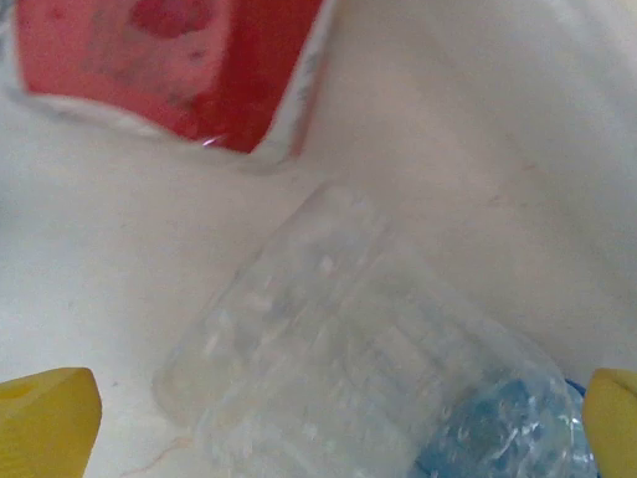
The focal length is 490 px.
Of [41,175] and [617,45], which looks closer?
[617,45]

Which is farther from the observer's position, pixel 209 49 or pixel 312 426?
pixel 312 426

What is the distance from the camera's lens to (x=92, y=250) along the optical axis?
0.140m

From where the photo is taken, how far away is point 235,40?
0.251ft

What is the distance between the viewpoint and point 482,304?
136mm

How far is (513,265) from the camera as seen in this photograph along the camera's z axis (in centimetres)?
13.4

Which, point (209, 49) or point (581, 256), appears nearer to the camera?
point (209, 49)

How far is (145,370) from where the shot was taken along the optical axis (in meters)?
0.146

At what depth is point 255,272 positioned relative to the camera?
13.9cm

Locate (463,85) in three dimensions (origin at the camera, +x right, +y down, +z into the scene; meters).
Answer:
(0.039, -0.041, 0.127)

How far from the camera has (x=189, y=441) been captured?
0.148 metres

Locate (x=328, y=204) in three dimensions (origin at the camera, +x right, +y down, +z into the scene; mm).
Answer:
(3, -10, 134)

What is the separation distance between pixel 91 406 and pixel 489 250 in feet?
0.338

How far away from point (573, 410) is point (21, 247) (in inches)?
6.38

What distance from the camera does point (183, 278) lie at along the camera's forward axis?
140mm

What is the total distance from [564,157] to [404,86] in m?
0.047

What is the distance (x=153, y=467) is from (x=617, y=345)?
0.141 m

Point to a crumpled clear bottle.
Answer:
[368, 400]
